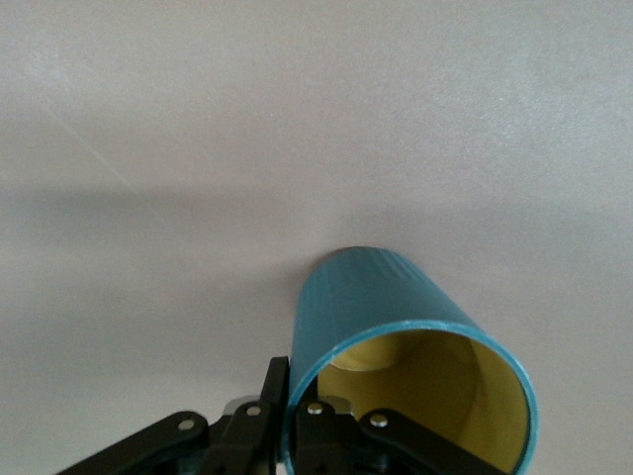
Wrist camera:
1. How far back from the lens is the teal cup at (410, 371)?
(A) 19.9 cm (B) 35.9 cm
(A) 19.9 cm
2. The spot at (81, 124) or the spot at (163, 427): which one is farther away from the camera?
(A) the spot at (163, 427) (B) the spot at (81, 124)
(B) the spot at (81, 124)
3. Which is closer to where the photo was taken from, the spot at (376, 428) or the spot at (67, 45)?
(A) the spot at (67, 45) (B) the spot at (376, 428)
(B) the spot at (376, 428)
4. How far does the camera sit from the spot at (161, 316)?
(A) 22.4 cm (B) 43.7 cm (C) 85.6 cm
(A) 22.4 cm
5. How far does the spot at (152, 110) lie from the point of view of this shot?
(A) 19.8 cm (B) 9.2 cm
(A) 19.8 cm
